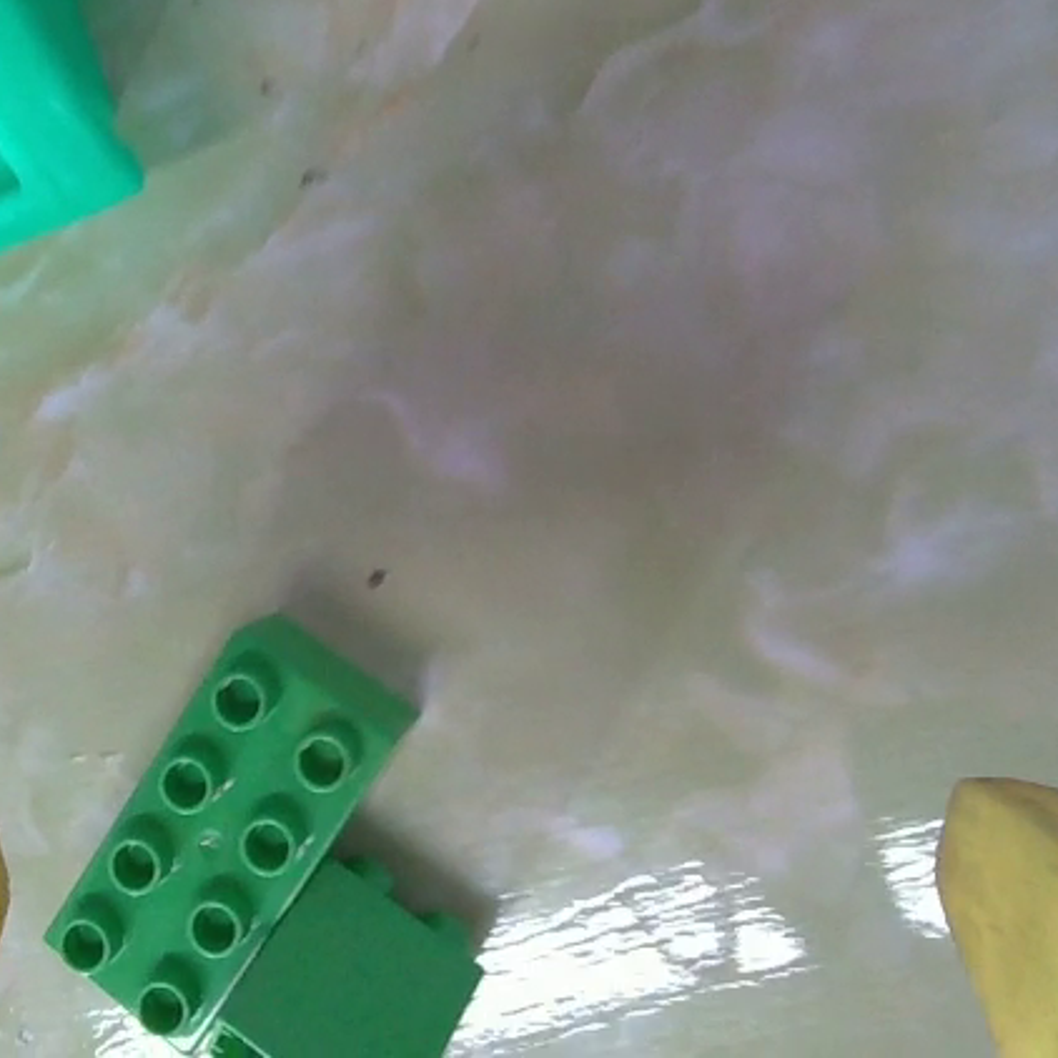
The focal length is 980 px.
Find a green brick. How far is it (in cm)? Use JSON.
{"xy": [246, 796], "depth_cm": 15.4}
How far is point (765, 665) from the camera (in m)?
0.159
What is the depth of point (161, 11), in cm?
18.0
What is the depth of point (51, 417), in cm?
18.3
